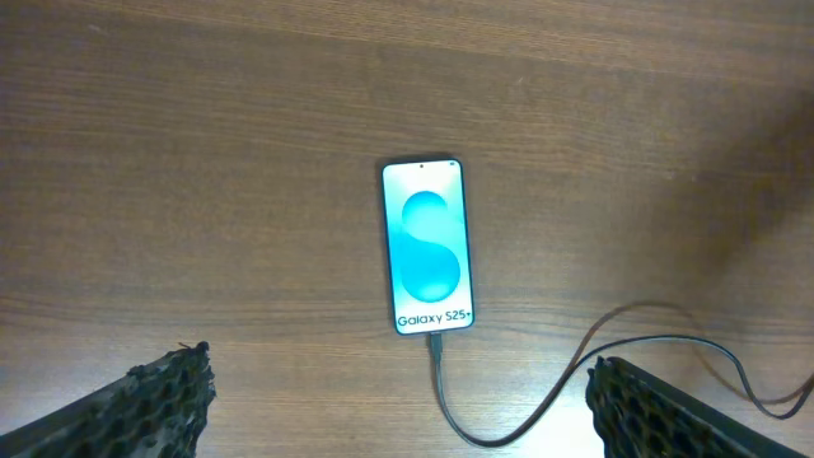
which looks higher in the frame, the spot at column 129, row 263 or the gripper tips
The spot at column 129, row 263.
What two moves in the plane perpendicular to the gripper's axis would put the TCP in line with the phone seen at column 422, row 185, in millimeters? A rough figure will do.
Right by 14 mm; down by 59 mm.
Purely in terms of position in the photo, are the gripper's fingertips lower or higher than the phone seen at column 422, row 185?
Lower.
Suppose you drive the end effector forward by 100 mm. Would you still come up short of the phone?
Yep.
